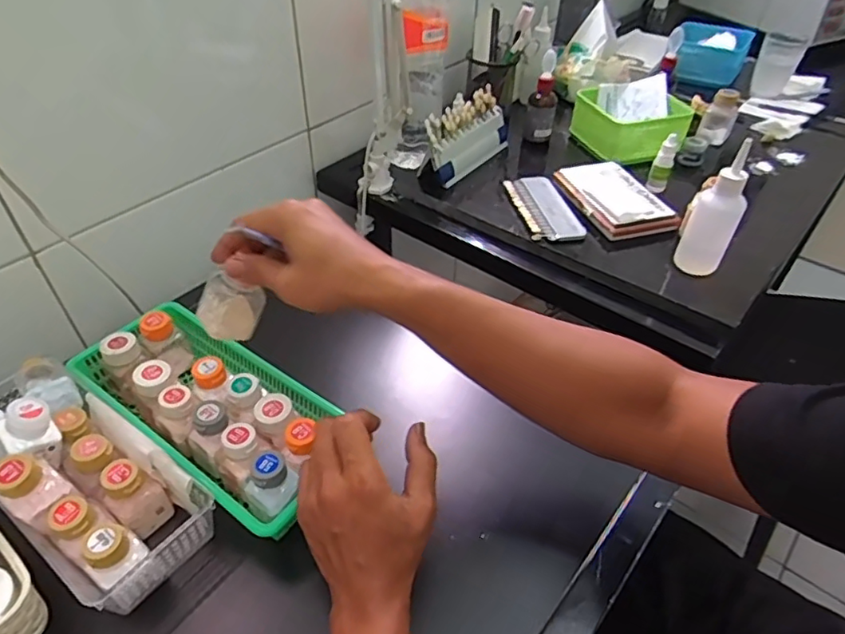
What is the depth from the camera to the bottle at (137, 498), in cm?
47.3
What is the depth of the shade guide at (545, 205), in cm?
72.9
